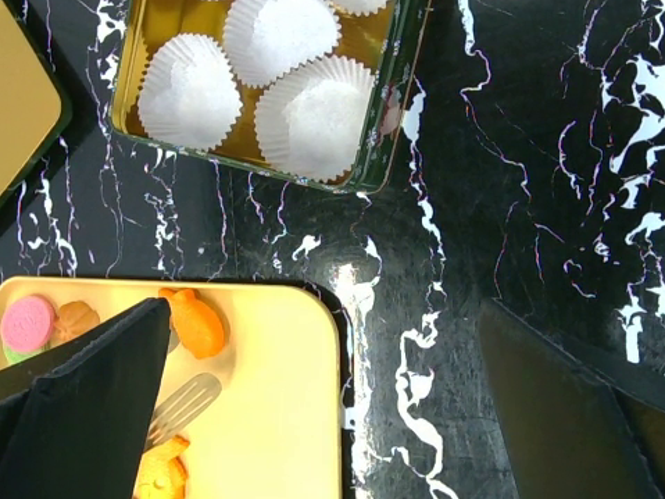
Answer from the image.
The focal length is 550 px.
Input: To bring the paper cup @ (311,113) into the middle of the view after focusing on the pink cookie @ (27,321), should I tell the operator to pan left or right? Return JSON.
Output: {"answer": "right"}
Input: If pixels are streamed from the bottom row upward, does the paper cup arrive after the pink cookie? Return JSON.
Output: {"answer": "yes"}
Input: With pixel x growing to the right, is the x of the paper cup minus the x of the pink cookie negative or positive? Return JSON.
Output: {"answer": "positive"}
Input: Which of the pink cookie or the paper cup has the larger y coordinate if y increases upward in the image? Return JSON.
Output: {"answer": "the paper cup"}
